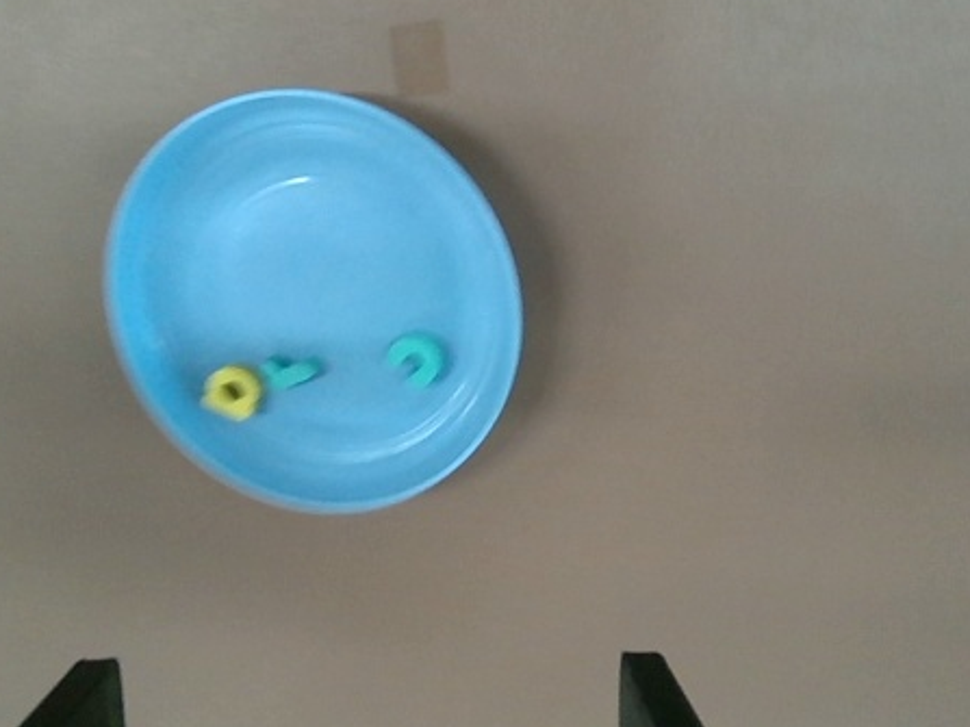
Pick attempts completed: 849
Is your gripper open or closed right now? It's open.
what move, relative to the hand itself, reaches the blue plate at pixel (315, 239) left: 43 mm, up: 96 mm, forward: 232 mm
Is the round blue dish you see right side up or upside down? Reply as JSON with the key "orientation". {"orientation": "right side up"}
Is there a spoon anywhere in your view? No.
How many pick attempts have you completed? 849 pick attempts
